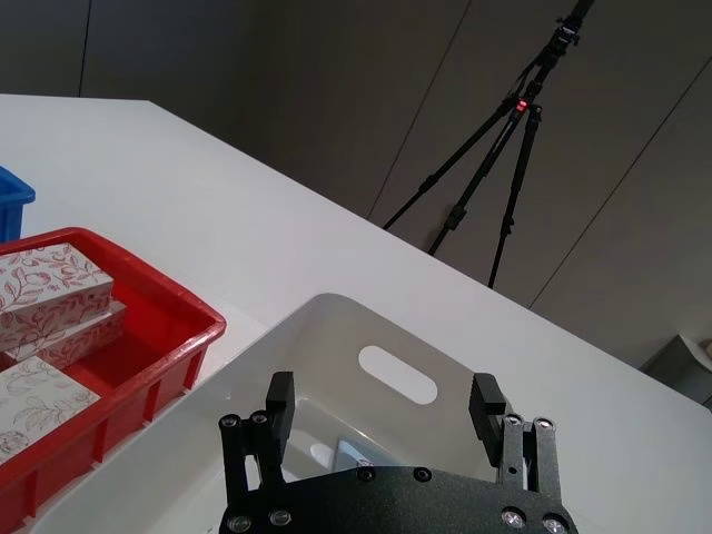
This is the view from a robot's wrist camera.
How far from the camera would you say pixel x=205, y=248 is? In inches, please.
~25.2 inches

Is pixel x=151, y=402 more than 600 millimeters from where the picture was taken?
no

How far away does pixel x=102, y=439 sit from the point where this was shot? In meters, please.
~0.297 meters

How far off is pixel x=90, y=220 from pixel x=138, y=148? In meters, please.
~0.262 meters

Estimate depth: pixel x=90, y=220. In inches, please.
~23.0 inches

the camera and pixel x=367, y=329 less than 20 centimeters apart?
no

